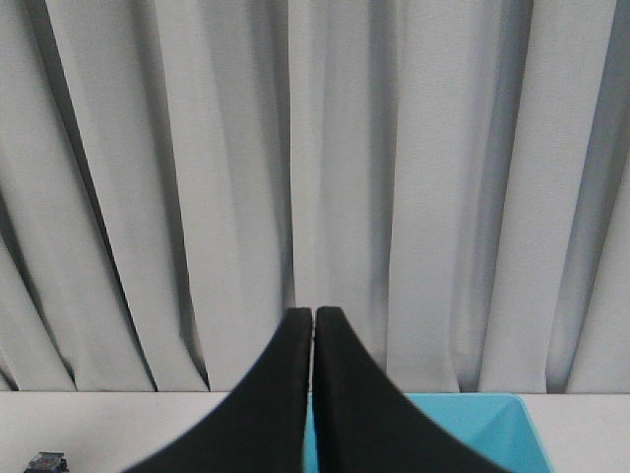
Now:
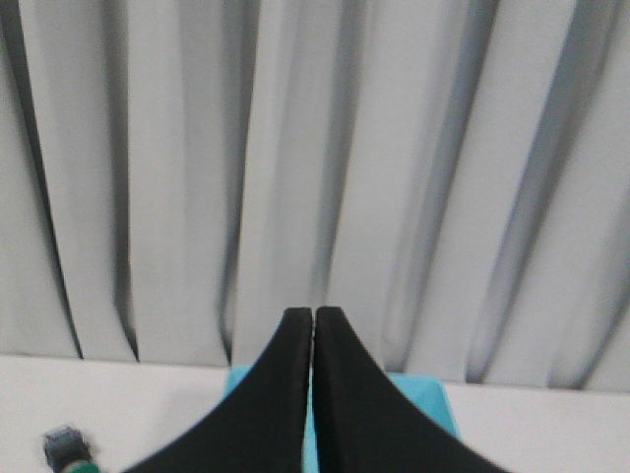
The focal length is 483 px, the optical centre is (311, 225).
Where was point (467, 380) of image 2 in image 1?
[548, 391]
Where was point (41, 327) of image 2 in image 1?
[115, 361]
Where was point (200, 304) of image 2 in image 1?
[260, 329]
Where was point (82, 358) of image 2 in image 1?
[156, 391]
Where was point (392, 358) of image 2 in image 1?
[464, 371]
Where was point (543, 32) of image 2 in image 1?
[590, 12]
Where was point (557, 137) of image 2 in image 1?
[620, 121]
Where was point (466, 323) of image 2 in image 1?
[540, 329]
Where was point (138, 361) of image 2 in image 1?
[209, 391]
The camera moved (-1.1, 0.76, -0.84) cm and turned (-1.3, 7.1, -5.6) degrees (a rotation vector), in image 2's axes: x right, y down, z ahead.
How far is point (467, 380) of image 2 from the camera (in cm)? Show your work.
Match in image 1: (548, 391)
Lens distortion: small
Without the rotation = (548, 391) rotated by (1.3, -7.1, 5.6) degrees = (461, 389)
Shift in y = 389 - 380 = 9 px, too small to triangulate
Depth by eye ≈ 69.6 cm
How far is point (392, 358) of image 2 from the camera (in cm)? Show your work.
Match in image 1: (464, 371)
Lens distortion: small
Without the rotation = (464, 371) rotated by (1.3, -7.1, 5.6) degrees = (386, 366)
Shift in y = 366 - 358 = 8 px, too small to triangulate
Depth by eye ≈ 68.3 cm
